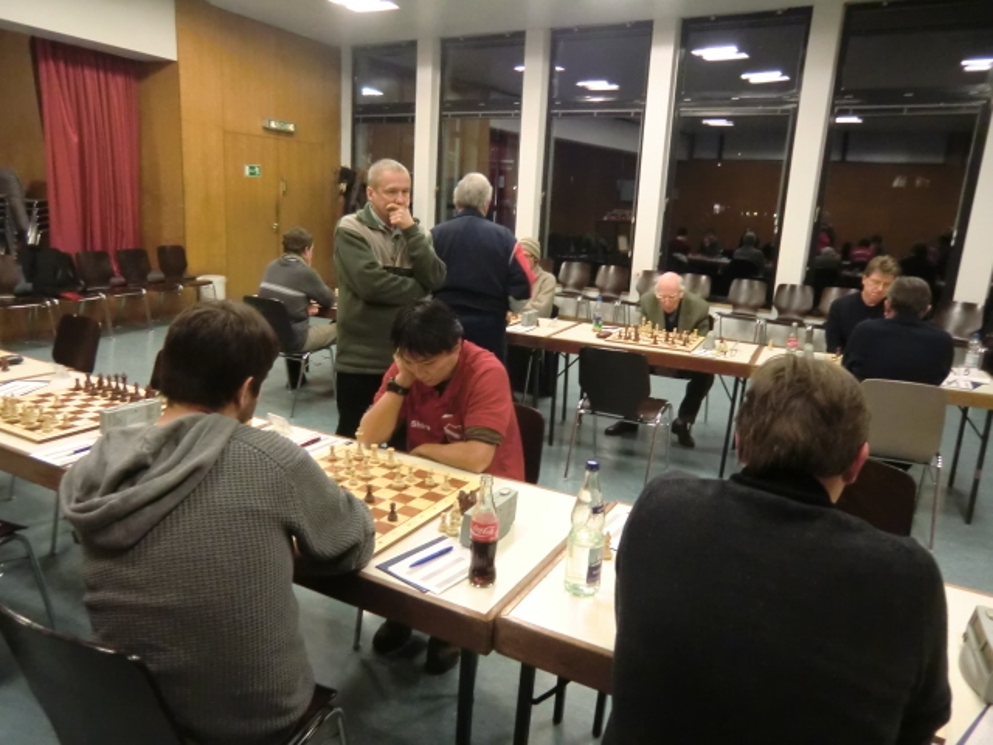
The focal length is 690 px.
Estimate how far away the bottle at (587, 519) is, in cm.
143.7
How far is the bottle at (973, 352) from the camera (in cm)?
421.5
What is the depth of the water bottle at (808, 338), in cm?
419.4
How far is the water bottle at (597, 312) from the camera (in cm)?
480.0
